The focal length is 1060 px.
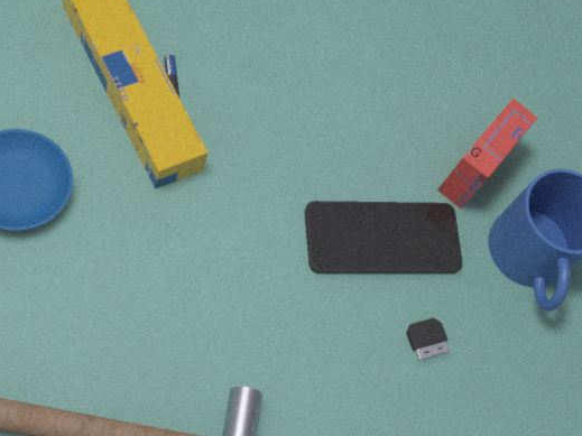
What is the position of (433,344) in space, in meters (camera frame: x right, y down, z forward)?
(0.123, 0.109, 0.919)

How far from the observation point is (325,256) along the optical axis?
92.9 centimetres

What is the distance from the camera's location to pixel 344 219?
0.947 metres

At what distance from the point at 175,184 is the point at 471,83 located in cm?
31.5

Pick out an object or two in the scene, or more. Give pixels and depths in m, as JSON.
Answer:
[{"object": "mug", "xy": [559, 220], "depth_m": 0.988}, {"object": "plug", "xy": [427, 339], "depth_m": 0.918}, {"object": "phone", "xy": [382, 238], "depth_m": 0.948}, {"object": "bowl", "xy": [15, 179], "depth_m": 0.903}]

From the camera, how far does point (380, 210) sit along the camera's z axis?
3.144 ft

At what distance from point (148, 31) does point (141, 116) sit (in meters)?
0.116

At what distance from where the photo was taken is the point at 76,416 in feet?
2.674

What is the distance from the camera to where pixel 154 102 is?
36.32 inches

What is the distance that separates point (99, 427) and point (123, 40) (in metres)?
0.343

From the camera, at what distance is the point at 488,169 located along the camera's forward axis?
926 millimetres

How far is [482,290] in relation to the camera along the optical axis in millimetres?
956

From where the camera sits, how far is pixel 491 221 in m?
0.987

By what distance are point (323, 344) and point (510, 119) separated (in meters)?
0.262

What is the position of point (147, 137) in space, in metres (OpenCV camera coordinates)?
(-0.123, -0.069, 0.908)
